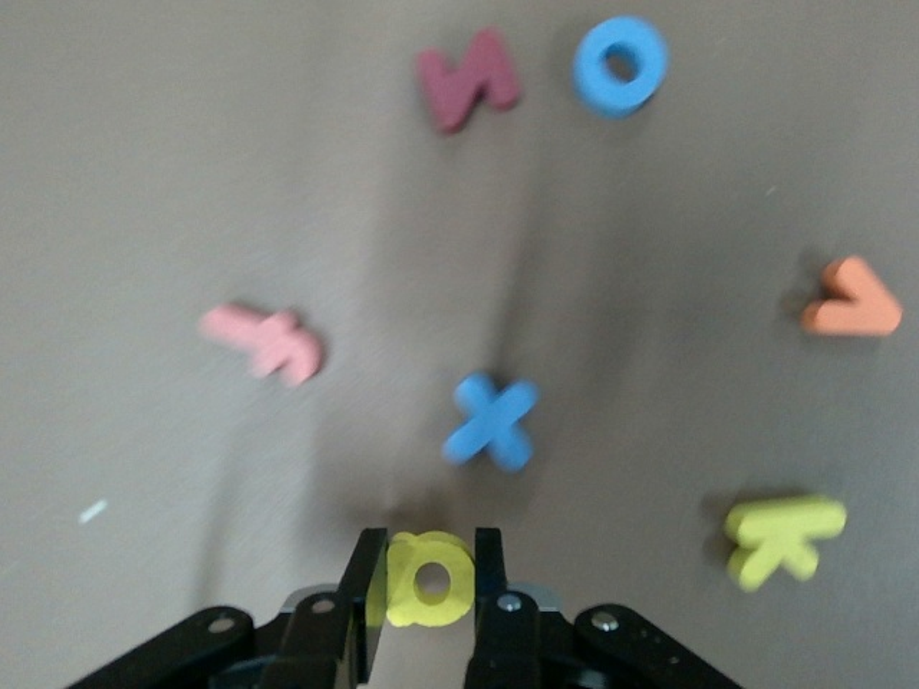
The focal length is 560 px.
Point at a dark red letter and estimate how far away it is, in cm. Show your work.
Pixel: (465, 82)
Edges: (424, 97), (513, 64)
Apparent span = √((513 − 424)² + (97 − 64)²) = 95 px
True span ≈ 2.6 cm
Distance from the camera = focal length × true span / apparent span = 560 × 2.6 / 95 = 15.3 cm
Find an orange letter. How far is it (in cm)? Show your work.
Pixel: (849, 302)
Edges: (851, 256), (851, 336)
Apparent span = 336 − 256 = 80 px
True span ≈ 2.3 cm
Distance from the camera = focal length × true span / apparent span = 560 × 2.3 / 80 = 16.1 cm
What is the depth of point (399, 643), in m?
0.17
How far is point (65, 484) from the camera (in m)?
0.17
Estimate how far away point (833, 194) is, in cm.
16.6
